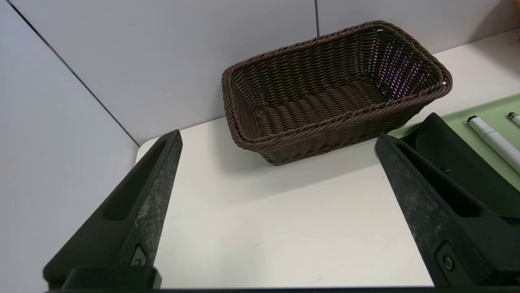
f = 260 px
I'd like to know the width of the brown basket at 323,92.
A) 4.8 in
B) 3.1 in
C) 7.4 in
C) 7.4 in
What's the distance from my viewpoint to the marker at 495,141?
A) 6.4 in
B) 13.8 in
B) 13.8 in
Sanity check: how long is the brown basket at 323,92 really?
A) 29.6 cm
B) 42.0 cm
A) 29.6 cm
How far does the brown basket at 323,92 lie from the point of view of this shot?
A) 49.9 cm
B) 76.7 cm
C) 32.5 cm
A) 49.9 cm
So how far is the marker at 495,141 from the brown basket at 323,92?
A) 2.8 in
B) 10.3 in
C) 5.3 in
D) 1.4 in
B) 10.3 in
